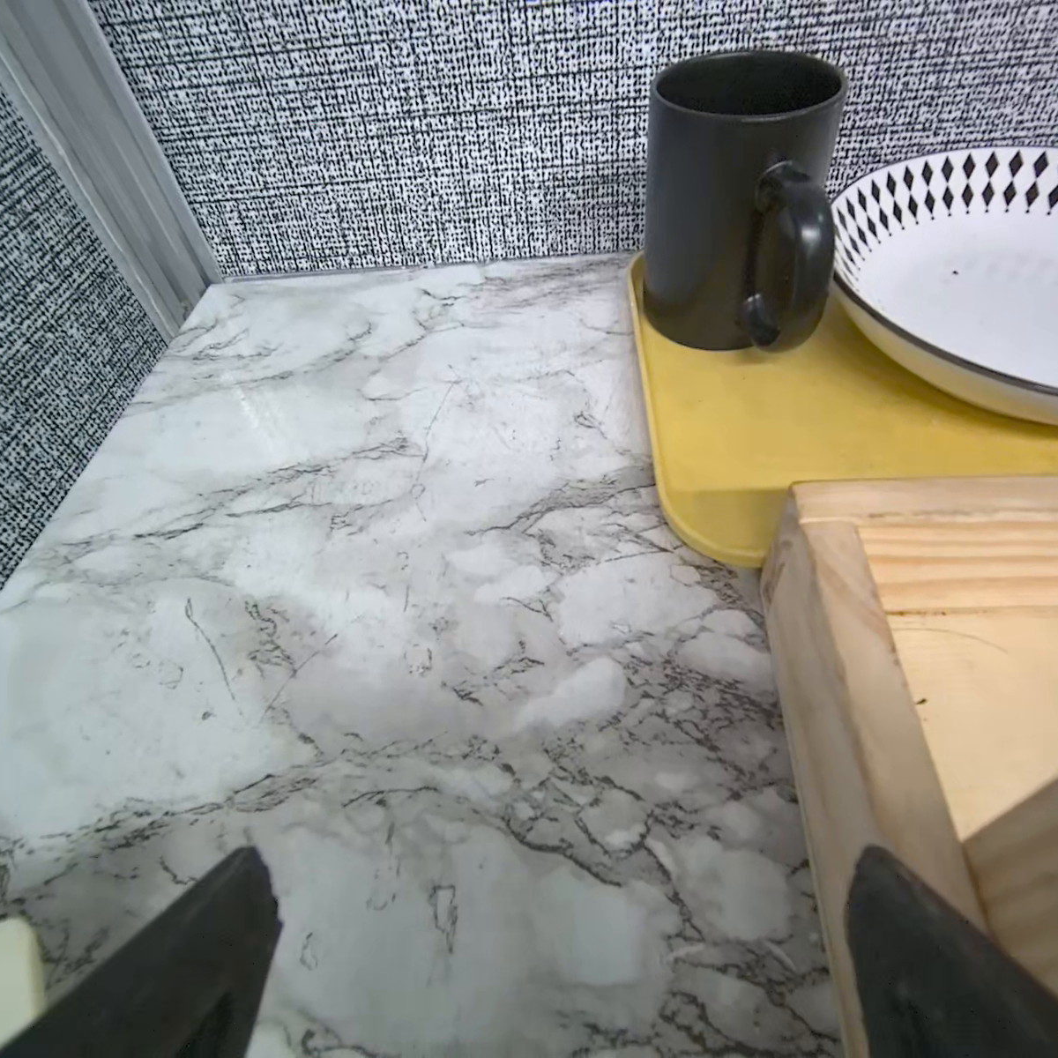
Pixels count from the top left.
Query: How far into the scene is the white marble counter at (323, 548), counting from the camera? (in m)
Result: Roughly 0.239 meters.
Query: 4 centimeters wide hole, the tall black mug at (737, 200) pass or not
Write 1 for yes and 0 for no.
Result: 0
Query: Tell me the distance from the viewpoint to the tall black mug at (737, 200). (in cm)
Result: I'd estimate 23.9 centimeters.
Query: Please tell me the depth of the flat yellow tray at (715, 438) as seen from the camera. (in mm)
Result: The depth is 251 millimeters.
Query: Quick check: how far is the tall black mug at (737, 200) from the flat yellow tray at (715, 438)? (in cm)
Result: I'd say 8.9 centimeters.
